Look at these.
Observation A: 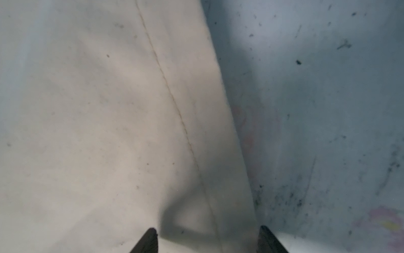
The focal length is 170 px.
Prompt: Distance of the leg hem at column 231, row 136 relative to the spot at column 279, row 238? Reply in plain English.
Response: About 6.3 centimetres, straight-line.

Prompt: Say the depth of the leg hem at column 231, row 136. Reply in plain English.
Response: 9.6 centimetres, roughly.

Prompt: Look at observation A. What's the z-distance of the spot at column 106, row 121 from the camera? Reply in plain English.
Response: Roughly 8.9 centimetres from the viewpoint.

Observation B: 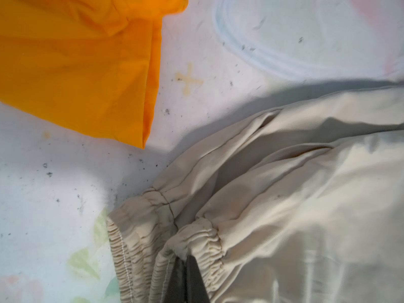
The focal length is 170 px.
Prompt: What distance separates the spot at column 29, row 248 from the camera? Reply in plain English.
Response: Roughly 11.1 centimetres from the viewpoint.

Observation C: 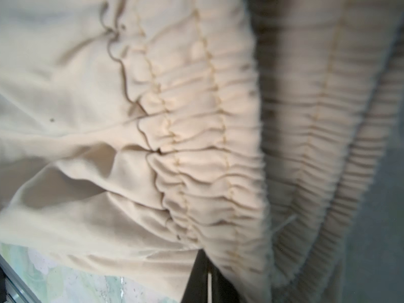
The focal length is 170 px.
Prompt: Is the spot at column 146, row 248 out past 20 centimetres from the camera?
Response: no

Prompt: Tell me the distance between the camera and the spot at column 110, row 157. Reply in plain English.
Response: The camera is 8.3 centimetres from the spot at column 110, row 157.

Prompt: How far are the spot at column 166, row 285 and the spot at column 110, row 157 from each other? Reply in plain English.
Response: Straight line: 8.2 centimetres.

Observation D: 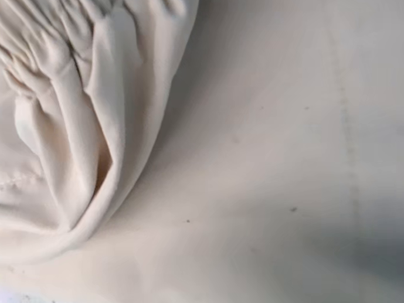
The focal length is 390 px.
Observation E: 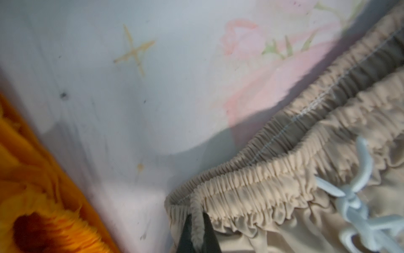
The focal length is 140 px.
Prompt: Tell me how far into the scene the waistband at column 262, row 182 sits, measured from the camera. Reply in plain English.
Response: Approximately 10.2 centimetres.

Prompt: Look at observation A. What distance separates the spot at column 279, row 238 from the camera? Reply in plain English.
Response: The camera is 9.7 centimetres from the spot at column 279, row 238.

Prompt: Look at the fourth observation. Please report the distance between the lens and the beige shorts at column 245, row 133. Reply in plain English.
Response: It's 17.4 centimetres away.

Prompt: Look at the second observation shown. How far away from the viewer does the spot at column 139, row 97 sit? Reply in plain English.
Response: Roughly 11.4 centimetres.

